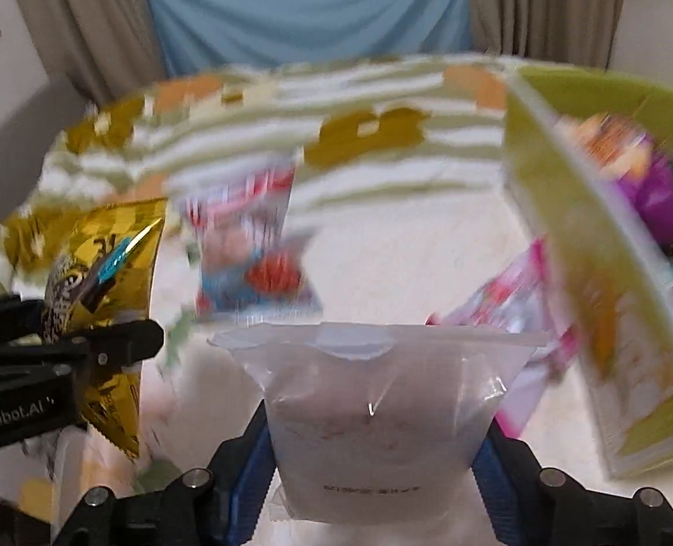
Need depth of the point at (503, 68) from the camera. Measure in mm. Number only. 913
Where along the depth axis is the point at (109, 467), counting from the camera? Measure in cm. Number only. 22.1
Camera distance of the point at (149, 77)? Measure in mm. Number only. 1155
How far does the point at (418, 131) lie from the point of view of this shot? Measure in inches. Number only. 27.8
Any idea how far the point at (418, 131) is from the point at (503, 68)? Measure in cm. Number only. 53.4
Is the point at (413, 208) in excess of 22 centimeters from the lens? yes
